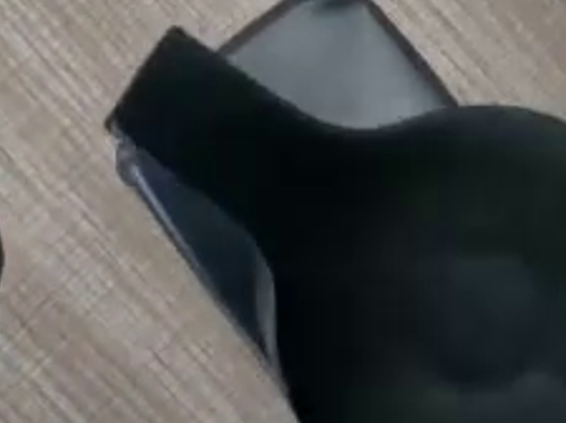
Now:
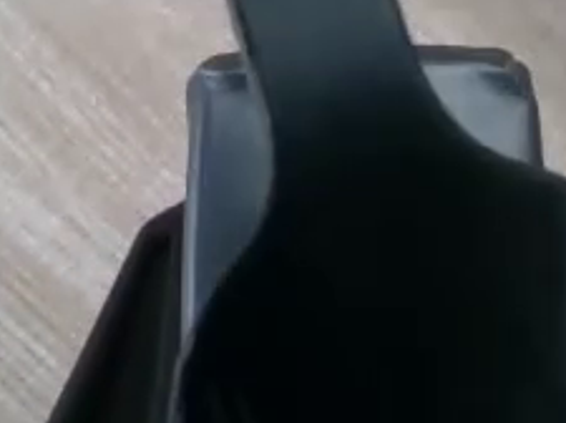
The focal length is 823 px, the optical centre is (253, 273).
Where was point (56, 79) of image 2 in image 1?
[2, 2]
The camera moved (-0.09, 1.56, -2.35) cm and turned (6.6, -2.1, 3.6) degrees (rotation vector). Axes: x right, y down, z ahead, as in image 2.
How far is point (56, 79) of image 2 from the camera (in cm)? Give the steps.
In image 1: (2, 2)
Lens distortion: small
With the camera's turn undone = (2, 2) rotated by (-6.6, 2.1, -3.6) degrees = (28, 120)
Parallax in y = 120 - 79 = 41 px
Pixels from centre = 120 - 273 = -153 px
Depth = (focal length * move down - pixels from centre * move ahead) / parallax = (823 * 1.56 - (-153) * (-2.35)) / 41 = (1283.88 - 359.55) / 41 = 924.33 / 41 = 22.5 cm
